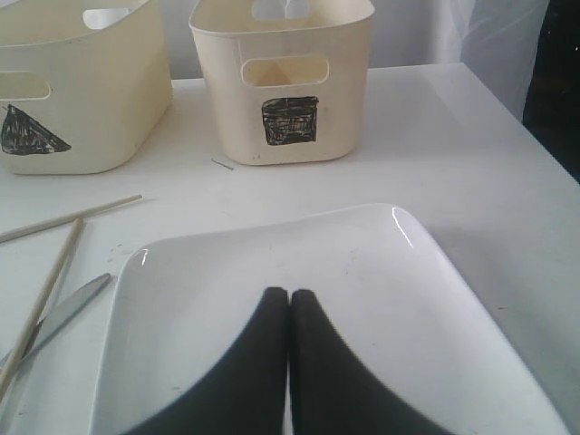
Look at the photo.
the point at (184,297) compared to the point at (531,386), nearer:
point at (531,386)
